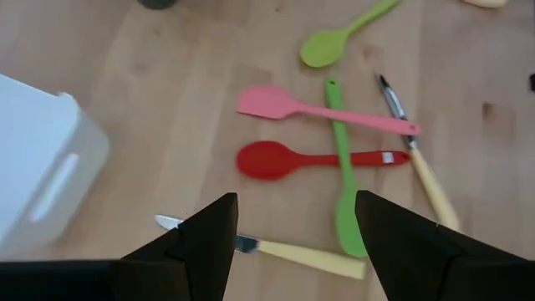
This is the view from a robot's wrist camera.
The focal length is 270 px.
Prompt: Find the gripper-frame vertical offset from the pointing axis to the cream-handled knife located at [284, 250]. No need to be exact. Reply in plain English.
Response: The up/down move of the end effector in its own frame that lines it up with the cream-handled knife located at [284, 250] is 13 cm down.

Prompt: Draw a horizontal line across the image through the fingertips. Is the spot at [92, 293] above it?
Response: No.

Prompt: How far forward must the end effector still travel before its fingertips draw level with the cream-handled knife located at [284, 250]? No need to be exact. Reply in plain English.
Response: For the fingertips to be even with the cream-handled knife located at [284, 250], the arm must advance 12 cm.

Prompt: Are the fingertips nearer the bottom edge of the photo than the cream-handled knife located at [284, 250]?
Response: No.

